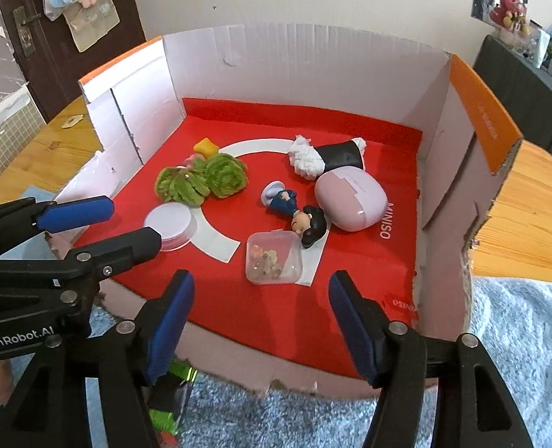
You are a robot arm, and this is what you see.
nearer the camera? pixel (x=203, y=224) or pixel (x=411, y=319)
Pixel (x=411, y=319).
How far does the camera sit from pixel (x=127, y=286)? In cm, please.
15.6 centimeters.
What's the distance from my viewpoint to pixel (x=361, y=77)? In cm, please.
18.7 centimeters.
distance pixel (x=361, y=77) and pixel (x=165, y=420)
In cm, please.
27.6 centimeters.
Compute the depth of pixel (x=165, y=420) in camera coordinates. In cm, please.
10.5 centimeters.
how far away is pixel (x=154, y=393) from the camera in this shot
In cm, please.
11.4 centimeters.
